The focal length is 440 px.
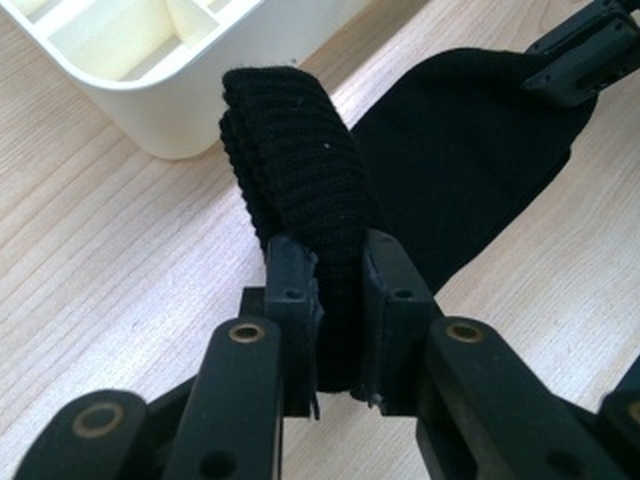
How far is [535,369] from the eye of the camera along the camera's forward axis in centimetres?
20.4

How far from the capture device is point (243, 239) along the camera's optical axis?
0.669ft

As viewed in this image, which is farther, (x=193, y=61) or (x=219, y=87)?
(x=219, y=87)

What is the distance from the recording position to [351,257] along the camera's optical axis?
9.4 cm

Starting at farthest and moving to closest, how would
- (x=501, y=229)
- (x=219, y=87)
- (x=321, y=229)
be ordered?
(x=501, y=229) > (x=219, y=87) > (x=321, y=229)

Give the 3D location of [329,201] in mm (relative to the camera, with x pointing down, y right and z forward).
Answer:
(-8, 2, 94)

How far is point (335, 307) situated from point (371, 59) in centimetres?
17.9

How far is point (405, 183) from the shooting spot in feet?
0.70

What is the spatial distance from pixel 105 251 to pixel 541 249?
0.683ft

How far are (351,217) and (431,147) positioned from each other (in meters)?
0.14

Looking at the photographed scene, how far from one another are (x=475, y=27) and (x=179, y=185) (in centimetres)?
18.1

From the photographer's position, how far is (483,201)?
0.703 ft

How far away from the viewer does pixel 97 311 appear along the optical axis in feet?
0.62

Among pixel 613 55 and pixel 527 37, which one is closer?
pixel 613 55

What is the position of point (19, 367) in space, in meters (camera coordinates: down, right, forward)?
(0.057, -0.134, 0.182)

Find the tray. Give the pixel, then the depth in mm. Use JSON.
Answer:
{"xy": [153, 61], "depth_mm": 217}

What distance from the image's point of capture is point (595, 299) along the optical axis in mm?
214

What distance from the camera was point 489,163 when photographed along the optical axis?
0.706ft
